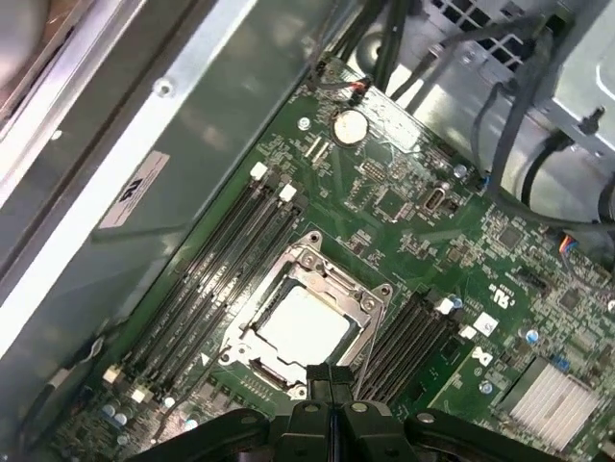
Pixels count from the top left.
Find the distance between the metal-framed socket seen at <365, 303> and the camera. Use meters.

around 0.236 m

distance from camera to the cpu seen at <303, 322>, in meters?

around 0.234 m

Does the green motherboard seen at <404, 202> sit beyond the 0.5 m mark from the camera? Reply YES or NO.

NO

